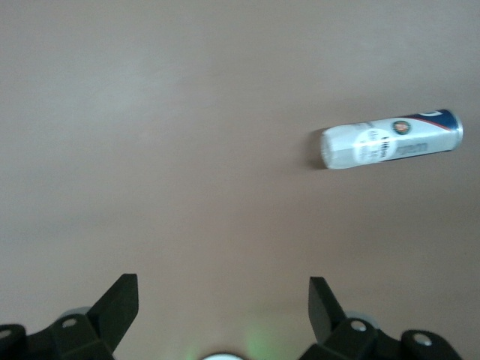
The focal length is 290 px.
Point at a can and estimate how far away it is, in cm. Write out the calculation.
Pixel: (350, 145)
Edge pixels: (320, 151), (462, 126)
Size in the image = √((462 - 320)² + (151 - 126)²) = 144 px
True size ≈ 23.0 cm
Distance from the camera = focal length × true size / size in the image = 290 × 23.0 / 144 = 46.3 cm
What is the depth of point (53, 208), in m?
0.572
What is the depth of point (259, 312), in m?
0.648
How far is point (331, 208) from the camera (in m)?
0.581
